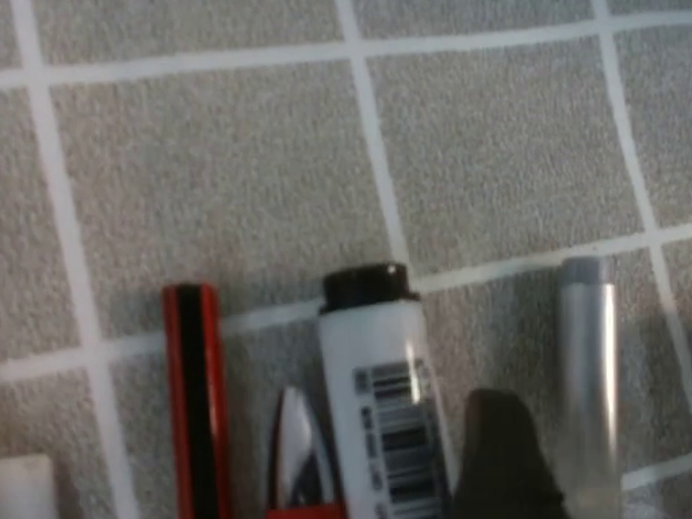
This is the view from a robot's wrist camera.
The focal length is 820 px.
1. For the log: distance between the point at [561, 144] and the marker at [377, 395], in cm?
I'd say 6.0cm.
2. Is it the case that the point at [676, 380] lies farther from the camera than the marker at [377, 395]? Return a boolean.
True
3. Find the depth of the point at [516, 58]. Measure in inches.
The point at [516, 58] sits about 5.8in away.
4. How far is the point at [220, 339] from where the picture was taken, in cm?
Maybe 12.6cm.
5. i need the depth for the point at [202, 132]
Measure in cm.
13.1cm or so.
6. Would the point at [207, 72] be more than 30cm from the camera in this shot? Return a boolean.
False
